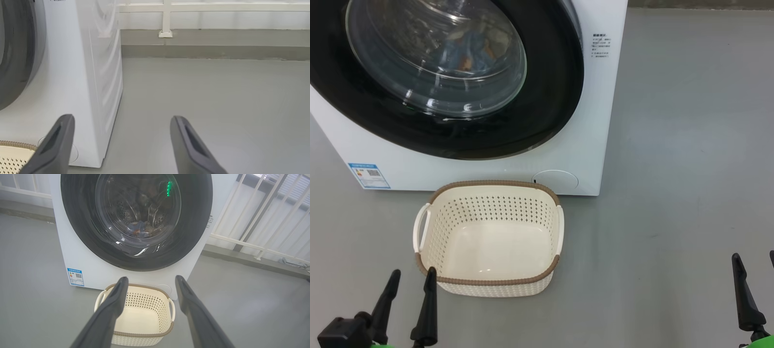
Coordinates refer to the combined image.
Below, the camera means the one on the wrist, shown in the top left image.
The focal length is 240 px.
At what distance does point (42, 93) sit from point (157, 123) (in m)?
0.42

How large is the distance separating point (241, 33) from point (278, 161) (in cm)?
83.7

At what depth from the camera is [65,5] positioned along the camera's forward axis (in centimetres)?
39.3

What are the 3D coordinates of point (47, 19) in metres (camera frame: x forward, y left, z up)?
(0.407, 0.191, 0.120)

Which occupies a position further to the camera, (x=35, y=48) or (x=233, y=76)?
(x=233, y=76)

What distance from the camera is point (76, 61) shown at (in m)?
0.45

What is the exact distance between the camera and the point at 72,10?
398mm

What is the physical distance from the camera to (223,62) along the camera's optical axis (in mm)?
1260

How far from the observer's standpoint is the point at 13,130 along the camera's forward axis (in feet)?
1.81

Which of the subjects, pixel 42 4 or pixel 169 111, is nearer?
pixel 42 4

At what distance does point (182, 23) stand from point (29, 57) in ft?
3.52

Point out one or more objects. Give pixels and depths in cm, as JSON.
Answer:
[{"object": "white railing", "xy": [268, 7], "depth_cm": 121.4}]

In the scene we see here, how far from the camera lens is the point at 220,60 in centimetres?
128.4

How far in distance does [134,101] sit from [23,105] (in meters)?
0.47

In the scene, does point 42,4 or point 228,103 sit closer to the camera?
point 42,4

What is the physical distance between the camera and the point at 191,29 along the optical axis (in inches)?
55.16

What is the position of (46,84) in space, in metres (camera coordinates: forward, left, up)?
(0.479, 0.226, 0.004)

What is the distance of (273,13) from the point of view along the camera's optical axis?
1.34 metres
